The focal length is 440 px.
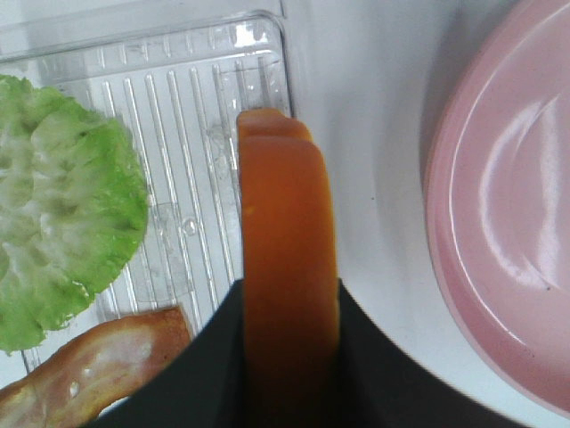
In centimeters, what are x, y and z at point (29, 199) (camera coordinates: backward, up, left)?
(-19.5, -0.2, 11.1)

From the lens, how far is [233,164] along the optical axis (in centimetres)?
21.9

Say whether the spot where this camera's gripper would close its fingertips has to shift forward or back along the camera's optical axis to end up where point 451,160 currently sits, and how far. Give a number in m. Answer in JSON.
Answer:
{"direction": "forward", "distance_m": 0.072}

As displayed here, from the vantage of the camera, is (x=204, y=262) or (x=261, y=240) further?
(x=204, y=262)

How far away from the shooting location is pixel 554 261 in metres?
0.208

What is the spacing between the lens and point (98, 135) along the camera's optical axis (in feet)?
0.690

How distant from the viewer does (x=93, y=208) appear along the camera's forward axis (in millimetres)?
215

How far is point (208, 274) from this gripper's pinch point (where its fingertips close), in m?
0.118

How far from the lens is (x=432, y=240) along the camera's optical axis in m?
0.195

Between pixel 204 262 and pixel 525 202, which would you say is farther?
pixel 204 262

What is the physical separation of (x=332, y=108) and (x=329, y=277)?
139 mm

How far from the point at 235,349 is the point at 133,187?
0.512ft

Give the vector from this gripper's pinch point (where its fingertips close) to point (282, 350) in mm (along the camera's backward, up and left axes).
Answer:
(42, 4, 0)

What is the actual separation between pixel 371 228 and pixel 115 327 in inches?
5.70

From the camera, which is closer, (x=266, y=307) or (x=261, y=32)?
(x=266, y=307)

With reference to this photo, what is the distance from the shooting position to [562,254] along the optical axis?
20.7cm

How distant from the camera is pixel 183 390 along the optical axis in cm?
6.9

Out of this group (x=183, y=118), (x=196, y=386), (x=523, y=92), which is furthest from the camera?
(x=183, y=118)

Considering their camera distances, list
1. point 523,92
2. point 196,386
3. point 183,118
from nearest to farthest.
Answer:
point 196,386 → point 523,92 → point 183,118

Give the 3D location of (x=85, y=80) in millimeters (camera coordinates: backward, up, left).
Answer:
(-217, 56, 97)

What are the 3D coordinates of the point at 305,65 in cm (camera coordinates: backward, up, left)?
(-20.6, 6.0, -1.1)

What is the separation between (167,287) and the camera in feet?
0.771

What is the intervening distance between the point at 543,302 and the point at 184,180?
18.4 cm

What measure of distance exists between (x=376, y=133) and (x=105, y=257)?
147mm

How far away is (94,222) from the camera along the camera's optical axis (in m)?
0.216

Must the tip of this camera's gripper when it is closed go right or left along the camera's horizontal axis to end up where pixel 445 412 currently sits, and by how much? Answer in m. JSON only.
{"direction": "right", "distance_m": 0.022}

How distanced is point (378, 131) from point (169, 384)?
0.537 feet
